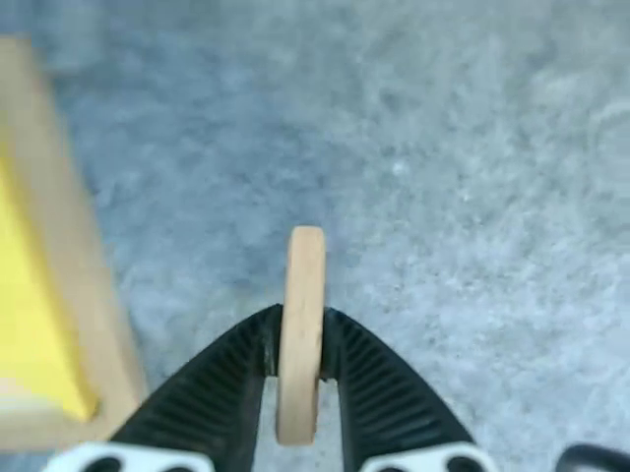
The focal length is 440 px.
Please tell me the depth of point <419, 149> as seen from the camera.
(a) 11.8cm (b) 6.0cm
(a)
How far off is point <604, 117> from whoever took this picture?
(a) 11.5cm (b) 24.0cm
(a)
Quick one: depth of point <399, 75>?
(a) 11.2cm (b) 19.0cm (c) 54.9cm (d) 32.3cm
(a)
